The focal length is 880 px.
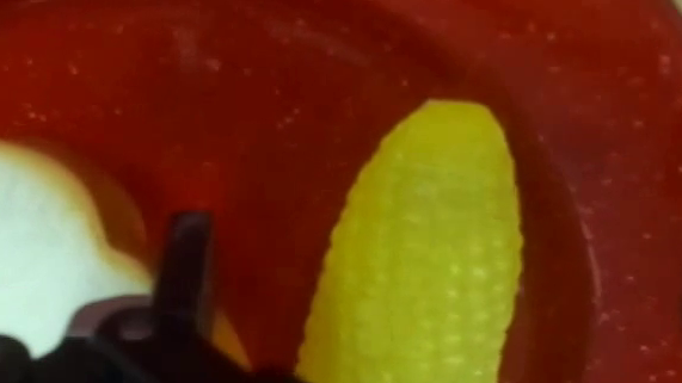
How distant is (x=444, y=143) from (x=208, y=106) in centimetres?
5.1

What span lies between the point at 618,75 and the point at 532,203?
33mm

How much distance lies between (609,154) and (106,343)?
0.362ft

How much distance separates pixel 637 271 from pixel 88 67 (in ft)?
0.403

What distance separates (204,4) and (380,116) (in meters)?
0.043

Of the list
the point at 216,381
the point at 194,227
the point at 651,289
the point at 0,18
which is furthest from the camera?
the point at 651,289

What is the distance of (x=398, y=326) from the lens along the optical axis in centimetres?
16.5

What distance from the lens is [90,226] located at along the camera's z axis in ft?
0.535

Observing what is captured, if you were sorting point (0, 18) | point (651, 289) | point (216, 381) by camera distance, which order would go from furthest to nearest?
point (651, 289) > point (0, 18) > point (216, 381)

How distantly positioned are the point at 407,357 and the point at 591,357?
56 mm

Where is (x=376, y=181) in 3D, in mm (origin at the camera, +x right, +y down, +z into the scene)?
(7, -2, 170)

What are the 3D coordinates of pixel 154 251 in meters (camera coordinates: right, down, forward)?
(-0.042, 0.013, 0.196)

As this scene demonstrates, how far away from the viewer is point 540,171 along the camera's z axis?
0.600 ft

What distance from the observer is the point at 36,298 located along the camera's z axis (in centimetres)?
16.3

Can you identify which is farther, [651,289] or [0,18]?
[651,289]

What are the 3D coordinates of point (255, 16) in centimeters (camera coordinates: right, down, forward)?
(-1.7, -3.5, 17.2)

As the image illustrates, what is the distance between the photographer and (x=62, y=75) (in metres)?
0.177

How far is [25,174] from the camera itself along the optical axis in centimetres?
16.1

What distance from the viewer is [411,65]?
6.93 inches

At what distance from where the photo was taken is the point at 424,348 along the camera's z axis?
0.165 metres

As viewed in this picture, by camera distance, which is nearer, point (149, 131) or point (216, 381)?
point (216, 381)

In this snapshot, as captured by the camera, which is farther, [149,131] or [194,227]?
[149,131]

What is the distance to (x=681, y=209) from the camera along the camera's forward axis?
183 mm
